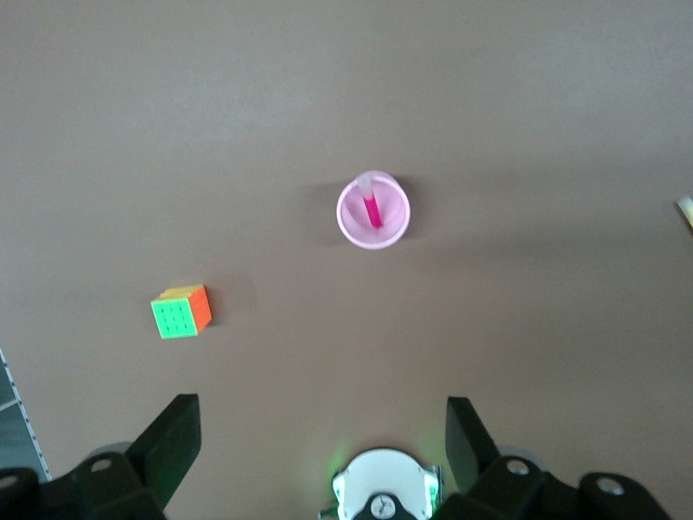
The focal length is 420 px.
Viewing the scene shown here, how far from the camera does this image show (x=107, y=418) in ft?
2.511

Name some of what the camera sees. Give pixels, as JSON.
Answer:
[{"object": "pale pink see-through cup", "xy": [374, 211]}]

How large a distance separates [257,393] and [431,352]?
30.7 centimetres

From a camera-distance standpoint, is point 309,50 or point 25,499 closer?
point 25,499

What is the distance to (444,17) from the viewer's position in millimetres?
535

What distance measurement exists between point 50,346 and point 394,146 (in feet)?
2.219

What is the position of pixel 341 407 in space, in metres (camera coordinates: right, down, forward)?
(-0.014, 0.246, 0.720)

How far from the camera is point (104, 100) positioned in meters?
0.597

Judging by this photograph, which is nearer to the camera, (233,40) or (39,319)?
(233,40)

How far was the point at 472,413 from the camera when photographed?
0.445ft

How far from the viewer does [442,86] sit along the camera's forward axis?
22.00 inches

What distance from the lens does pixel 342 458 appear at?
752 millimetres

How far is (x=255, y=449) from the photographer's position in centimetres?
76.1

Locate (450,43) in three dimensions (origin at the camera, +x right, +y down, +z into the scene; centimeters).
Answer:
(13.2, -28.8, 54.3)

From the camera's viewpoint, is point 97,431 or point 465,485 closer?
point 465,485

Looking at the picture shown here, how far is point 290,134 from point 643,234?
1.717 ft

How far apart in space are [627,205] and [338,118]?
424 millimetres

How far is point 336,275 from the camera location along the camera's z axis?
0.649m
